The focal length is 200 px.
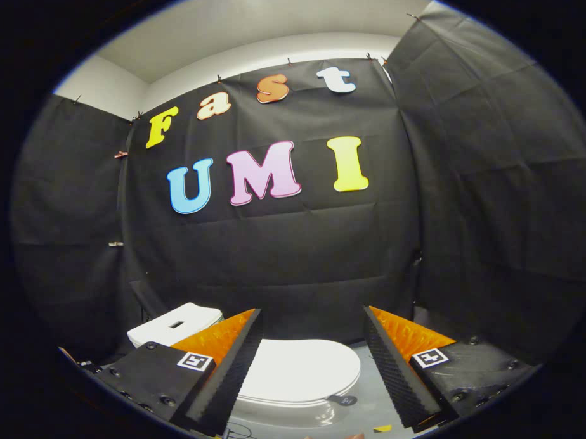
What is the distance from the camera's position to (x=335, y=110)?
990 millimetres

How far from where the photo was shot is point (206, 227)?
3.601 feet

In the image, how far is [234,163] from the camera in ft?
3.513

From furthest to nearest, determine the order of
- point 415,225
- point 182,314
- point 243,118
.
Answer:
point 243,118, point 415,225, point 182,314

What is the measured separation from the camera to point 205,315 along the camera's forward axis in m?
0.684

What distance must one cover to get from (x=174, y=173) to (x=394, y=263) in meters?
1.450

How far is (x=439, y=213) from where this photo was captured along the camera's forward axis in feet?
2.515

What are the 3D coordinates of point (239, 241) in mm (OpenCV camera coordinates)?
(-289, 131, 1067)

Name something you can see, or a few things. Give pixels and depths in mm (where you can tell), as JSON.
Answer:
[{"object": "white cistern", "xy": [175, 324], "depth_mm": 586}, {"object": "cable", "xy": [240, 436]}, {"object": "small dark tag", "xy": [346, 400]}]

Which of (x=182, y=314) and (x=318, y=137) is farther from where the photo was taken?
(x=318, y=137)

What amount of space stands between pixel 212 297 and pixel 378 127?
59.33 inches

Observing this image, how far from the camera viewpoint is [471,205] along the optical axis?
0.555 metres

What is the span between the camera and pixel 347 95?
980 millimetres

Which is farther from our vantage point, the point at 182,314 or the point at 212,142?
the point at 212,142

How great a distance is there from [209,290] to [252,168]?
864 millimetres

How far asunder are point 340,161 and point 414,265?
758mm

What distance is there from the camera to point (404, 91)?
77.8 centimetres

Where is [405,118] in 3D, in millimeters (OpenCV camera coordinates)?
(606, -654, 869)
